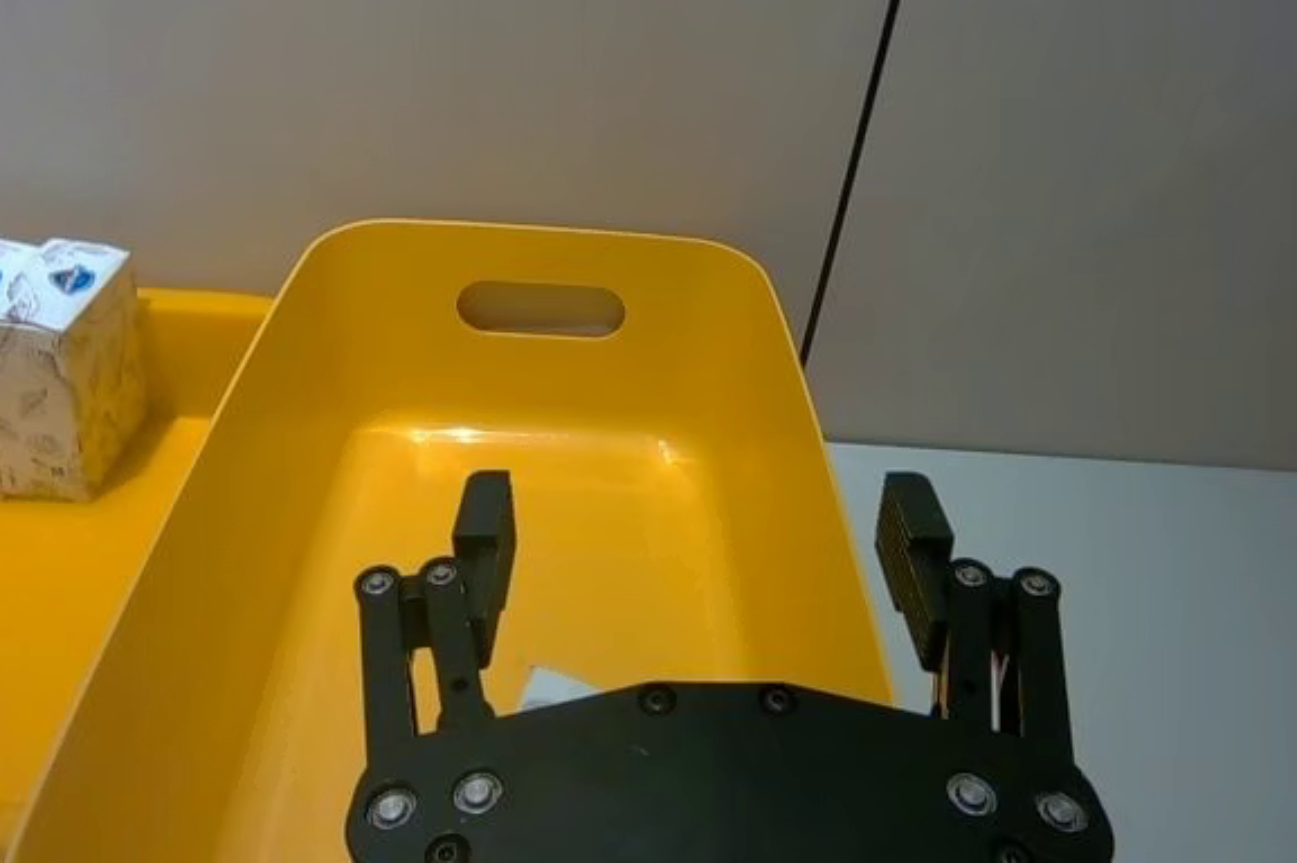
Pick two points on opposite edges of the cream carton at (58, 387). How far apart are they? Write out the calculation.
Real size ≈ 11.1 cm
Opposite edges: (45, 244), (69, 497)
Size in the image = sqrt((69 - 45)^2 + (497 - 244)^2) = 254 px
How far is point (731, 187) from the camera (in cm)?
39.9
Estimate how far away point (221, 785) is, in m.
0.280
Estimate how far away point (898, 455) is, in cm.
48.5
